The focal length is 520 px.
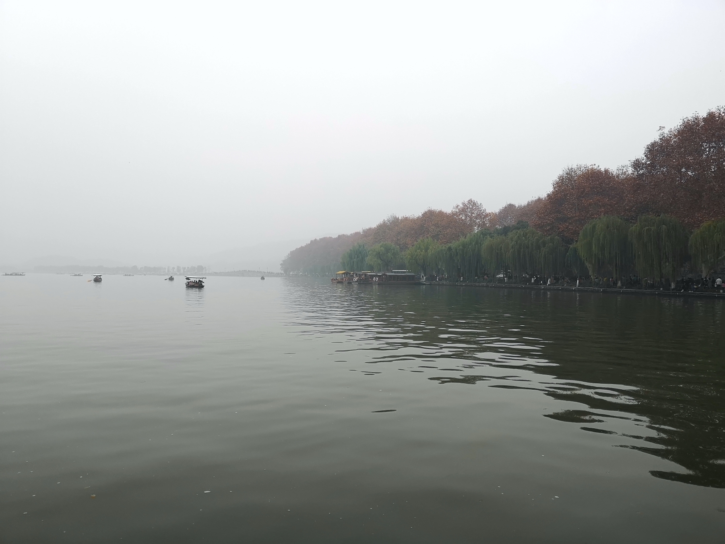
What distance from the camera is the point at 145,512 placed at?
5.09m

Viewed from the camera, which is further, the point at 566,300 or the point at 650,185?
the point at 650,185

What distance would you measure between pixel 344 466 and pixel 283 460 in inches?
31.4

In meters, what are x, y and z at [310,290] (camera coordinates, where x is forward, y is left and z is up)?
(69.38, 6.94, -2.47)

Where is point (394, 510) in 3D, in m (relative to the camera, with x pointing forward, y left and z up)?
(5.12, -0.31, -2.36)

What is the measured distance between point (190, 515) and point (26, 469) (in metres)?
2.64

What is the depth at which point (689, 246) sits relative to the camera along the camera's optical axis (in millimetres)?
43719

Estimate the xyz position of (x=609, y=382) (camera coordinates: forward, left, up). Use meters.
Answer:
(11.19, -5.33, -2.39)

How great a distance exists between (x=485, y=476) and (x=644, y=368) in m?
8.94

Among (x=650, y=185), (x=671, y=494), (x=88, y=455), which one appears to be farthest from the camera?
(x=650, y=185)

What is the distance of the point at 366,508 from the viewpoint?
5.17 m

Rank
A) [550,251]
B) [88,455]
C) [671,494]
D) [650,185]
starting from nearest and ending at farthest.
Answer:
[671,494]
[88,455]
[650,185]
[550,251]

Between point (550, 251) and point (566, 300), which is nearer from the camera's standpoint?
point (566, 300)

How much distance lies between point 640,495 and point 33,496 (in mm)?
6380

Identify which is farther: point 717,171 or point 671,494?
point 717,171

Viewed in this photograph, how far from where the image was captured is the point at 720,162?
45125 mm

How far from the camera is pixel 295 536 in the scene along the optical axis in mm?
4633

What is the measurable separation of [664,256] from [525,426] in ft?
147

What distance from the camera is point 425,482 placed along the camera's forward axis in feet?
19.0

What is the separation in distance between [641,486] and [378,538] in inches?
123

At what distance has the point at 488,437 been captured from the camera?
24.5 ft

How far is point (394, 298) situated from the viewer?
46969mm

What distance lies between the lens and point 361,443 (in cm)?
714
